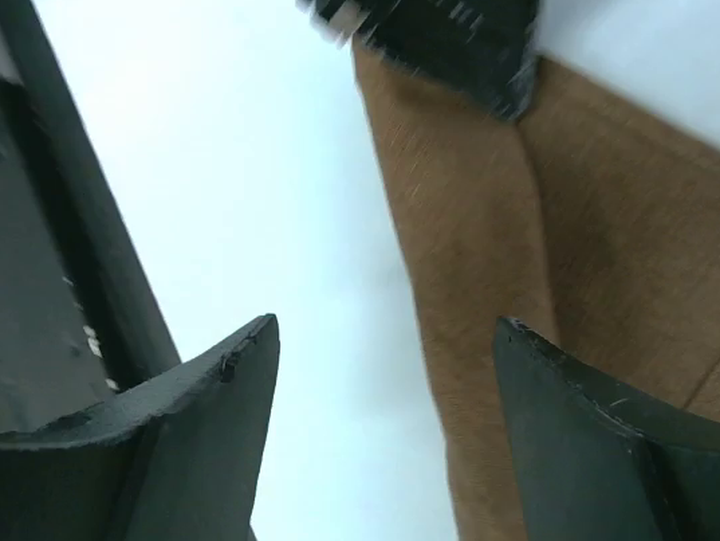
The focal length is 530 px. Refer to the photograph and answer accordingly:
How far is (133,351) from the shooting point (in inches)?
11.06

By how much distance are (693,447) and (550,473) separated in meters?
0.05

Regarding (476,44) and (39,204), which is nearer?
(476,44)

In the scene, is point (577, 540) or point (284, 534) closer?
point (577, 540)

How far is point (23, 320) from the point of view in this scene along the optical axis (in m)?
0.29

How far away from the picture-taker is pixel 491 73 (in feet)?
0.60

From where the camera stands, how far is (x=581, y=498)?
81 millimetres

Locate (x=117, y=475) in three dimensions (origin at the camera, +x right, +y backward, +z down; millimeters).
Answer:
(-29, -65, 25)

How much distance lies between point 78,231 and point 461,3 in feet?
0.75

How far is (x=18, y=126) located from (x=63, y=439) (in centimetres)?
27.8

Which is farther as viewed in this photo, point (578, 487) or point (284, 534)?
point (284, 534)

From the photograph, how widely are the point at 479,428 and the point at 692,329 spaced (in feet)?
0.32

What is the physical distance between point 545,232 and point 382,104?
87mm

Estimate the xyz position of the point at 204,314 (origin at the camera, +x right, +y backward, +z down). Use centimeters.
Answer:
(-7.8, -26.6, 2.2)

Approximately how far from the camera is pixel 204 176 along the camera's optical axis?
0.858 feet

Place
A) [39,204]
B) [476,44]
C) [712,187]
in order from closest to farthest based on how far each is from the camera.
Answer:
[476,44] → [712,187] → [39,204]

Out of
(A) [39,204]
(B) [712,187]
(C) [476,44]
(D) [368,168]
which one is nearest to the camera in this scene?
(C) [476,44]

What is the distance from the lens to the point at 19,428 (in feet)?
0.97

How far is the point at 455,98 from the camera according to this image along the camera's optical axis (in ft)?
0.66

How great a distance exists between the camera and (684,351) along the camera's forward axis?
0.21 meters

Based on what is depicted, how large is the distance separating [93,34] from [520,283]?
0.25 metres

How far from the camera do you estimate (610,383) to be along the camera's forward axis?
0.09 m

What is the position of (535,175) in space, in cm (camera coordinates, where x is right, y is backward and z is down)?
(7.4, -21.9, -4.0)
